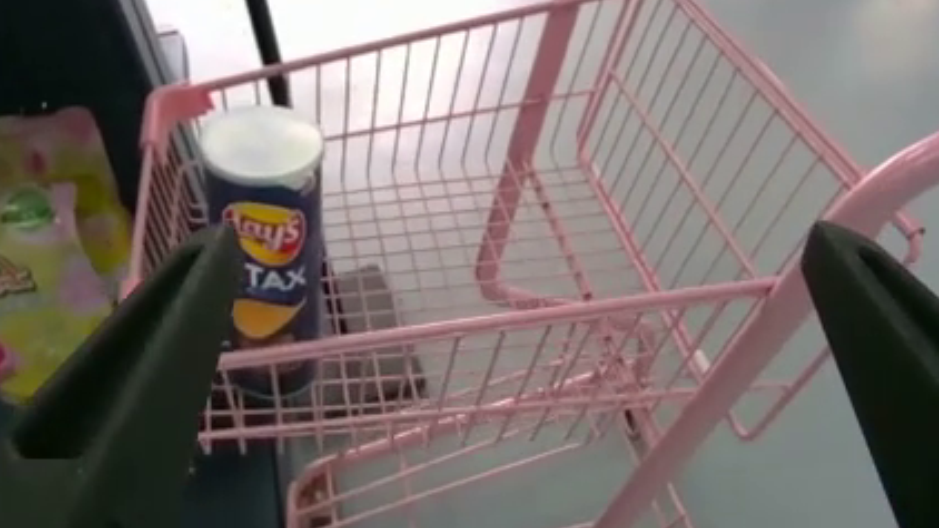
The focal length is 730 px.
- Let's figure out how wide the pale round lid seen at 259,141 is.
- Roughly 2.6 in
